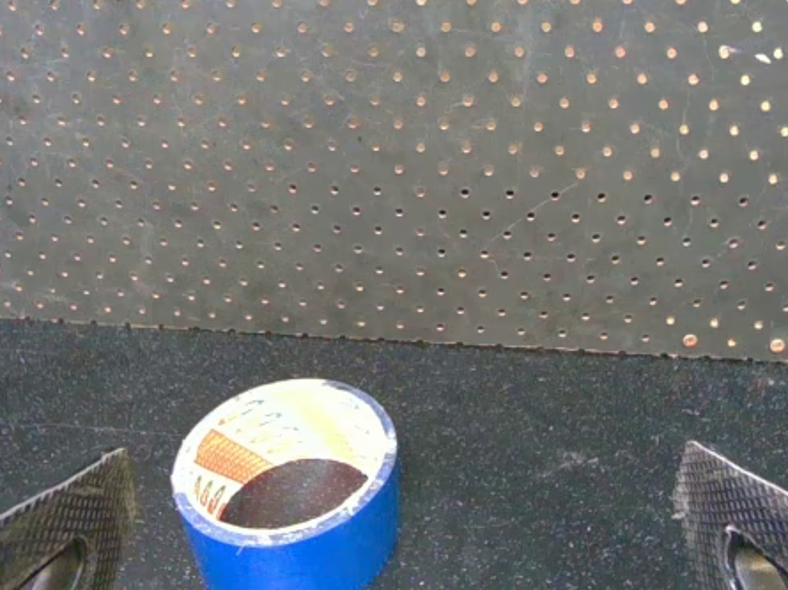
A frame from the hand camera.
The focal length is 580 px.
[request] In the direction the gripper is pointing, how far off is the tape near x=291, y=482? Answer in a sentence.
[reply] Measured along the approach axis, the fingertips are short of the tape near x=291, y=482 by 12.8 cm.
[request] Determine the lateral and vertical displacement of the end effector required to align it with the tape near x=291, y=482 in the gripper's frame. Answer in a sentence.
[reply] The horizontal and vertical correction to target the tape near x=291, y=482 is 5.9 cm left and 15.0 cm down.
